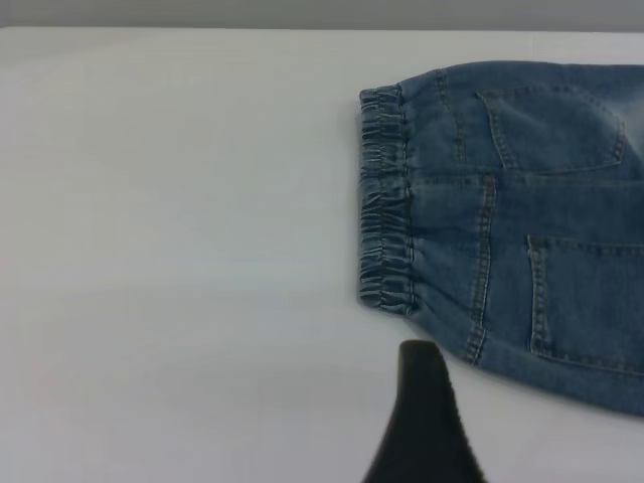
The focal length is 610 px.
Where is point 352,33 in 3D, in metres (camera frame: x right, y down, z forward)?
(0.027, -0.242, 0.697)

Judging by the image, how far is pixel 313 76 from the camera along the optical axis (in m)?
0.653

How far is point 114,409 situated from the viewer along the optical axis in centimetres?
44.1

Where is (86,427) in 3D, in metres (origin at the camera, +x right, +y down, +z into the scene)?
(-0.169, 0.125, 0.433)

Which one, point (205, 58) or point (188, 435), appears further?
point (205, 58)

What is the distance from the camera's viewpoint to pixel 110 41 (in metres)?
0.679

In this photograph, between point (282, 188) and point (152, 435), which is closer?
point (152, 435)

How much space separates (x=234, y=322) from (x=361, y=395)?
0.373 feet

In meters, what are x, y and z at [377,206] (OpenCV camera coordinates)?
(0.042, -0.036, 0.528)

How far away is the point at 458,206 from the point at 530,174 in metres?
0.083

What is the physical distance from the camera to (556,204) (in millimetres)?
534

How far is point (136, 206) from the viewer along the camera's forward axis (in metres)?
0.546

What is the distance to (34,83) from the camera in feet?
2.099

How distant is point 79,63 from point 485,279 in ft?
1.555

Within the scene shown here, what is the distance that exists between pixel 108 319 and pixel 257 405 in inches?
5.43

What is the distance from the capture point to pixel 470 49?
0.694m

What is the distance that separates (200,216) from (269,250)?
7.1 centimetres

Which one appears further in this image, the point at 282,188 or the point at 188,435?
the point at 282,188

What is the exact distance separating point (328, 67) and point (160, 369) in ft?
1.217

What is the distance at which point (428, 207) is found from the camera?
0.522 m

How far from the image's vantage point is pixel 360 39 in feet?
2.272
